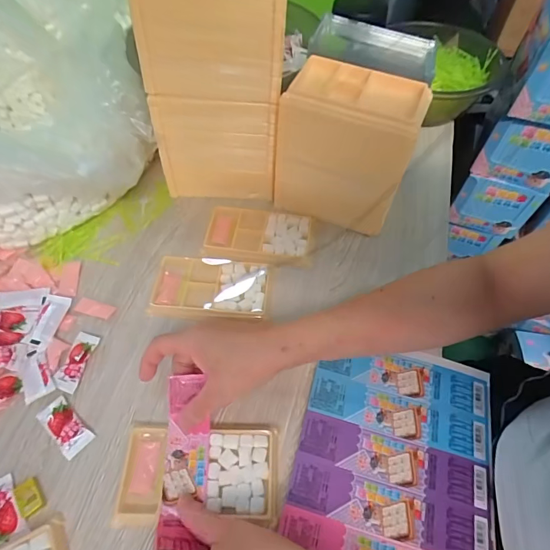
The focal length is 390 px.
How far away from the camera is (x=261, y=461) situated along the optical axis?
0.343 m

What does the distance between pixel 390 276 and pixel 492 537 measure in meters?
0.264

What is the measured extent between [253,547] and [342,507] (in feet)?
0.326

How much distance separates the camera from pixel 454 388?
0.393 m

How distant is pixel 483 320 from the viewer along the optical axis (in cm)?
36.3

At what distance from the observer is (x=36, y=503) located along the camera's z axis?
12.87 inches

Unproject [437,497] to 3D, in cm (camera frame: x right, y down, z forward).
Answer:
(14.0, 19.1, 33.7)

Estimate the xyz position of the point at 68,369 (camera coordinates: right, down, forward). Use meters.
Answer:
(-0.206, 0.094, 0.393)

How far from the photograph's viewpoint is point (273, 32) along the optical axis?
366mm

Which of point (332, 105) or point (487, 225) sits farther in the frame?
point (487, 225)

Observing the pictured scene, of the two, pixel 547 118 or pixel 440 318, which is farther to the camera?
pixel 547 118

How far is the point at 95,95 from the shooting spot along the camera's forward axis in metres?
0.443

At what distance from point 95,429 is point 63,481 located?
46mm

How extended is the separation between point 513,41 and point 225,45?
8.409 feet

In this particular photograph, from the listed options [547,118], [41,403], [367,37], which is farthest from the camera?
[547,118]

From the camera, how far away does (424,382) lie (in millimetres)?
393

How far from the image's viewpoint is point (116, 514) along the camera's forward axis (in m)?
0.324

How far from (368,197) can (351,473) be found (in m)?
0.292

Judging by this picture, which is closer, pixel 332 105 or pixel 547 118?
pixel 332 105

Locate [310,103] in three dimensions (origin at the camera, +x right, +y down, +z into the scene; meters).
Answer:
(0.034, -0.168, 0.386)

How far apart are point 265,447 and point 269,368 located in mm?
81

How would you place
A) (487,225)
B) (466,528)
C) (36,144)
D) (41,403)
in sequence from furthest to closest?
(487,225) → (36,144) → (41,403) → (466,528)

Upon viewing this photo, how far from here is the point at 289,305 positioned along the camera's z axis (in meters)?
0.437
